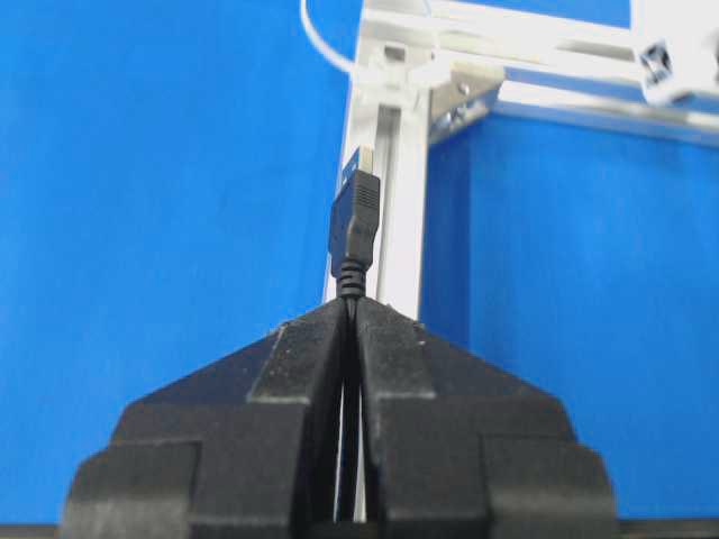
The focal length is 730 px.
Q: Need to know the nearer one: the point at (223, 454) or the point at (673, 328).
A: the point at (223, 454)
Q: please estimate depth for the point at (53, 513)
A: 8.4 in
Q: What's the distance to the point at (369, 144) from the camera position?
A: 10.3 in
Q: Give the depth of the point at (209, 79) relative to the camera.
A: 11.8 in
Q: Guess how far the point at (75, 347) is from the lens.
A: 9.4 in
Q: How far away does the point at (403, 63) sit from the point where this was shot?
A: 10.7 in
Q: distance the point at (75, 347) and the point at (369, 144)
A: 4.8 in
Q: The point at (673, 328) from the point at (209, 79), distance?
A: 8.1 in
